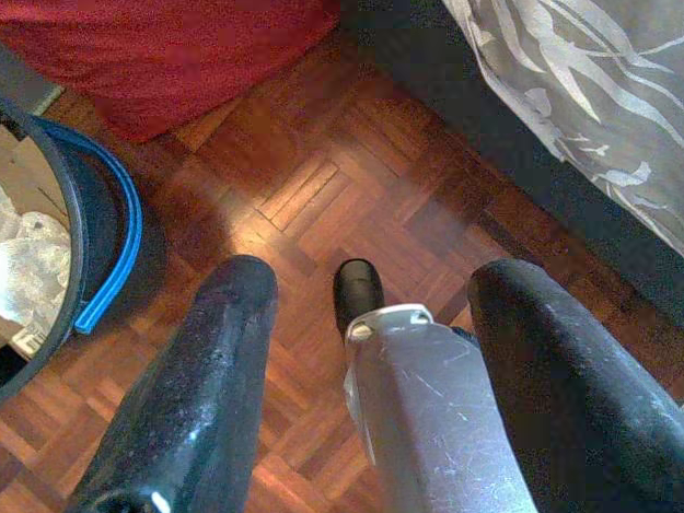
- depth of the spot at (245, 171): 637 mm.
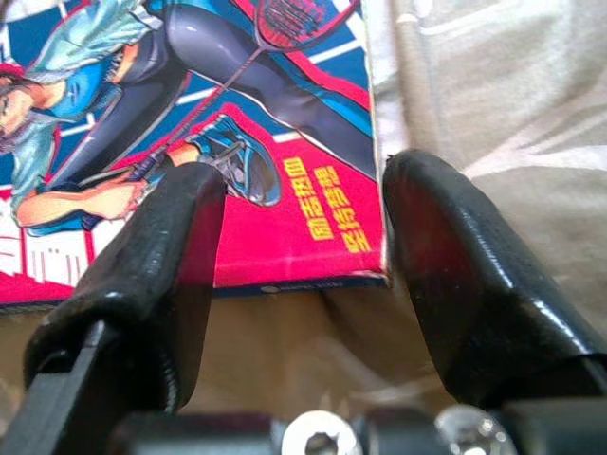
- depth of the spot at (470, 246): 62 mm.
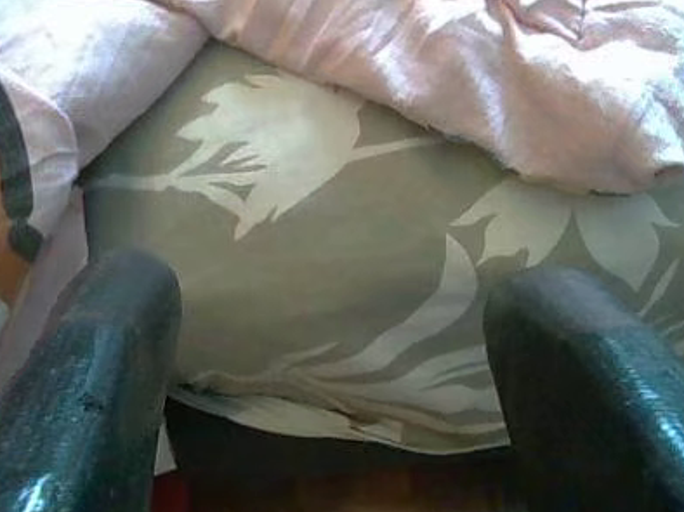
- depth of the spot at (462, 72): 255 mm.
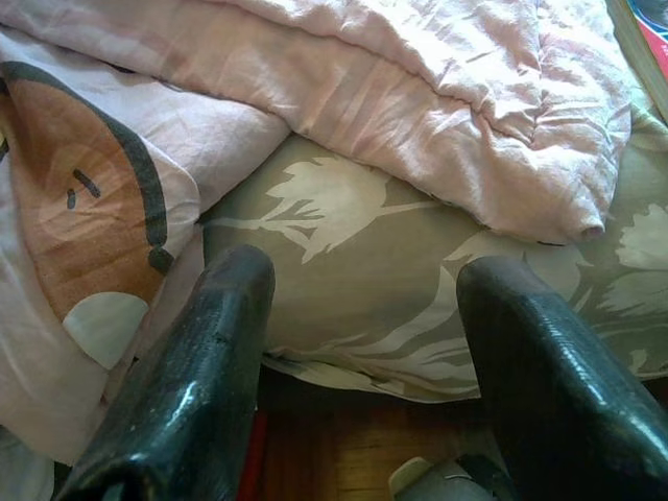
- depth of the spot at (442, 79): 221 mm.
